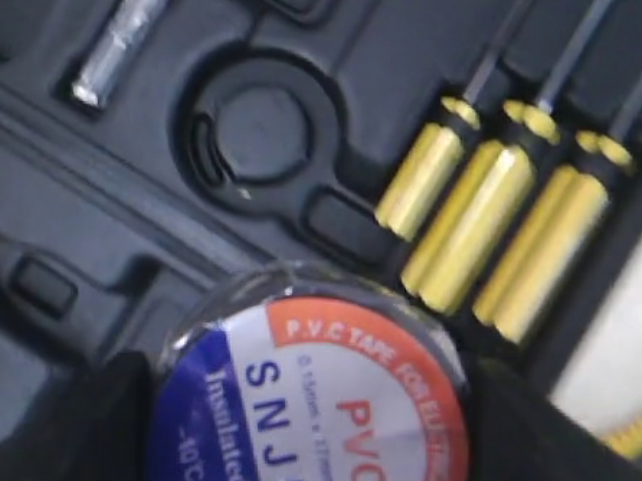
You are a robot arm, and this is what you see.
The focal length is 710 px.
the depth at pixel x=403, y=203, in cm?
approx. 25 cm

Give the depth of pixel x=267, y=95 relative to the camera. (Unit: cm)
approx. 25 cm

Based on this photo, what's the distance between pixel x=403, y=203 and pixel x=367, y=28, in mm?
approx. 65 mm

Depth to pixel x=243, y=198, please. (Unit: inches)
approx. 10 in

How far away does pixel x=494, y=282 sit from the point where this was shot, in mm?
approx. 254 mm

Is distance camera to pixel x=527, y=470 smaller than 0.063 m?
no

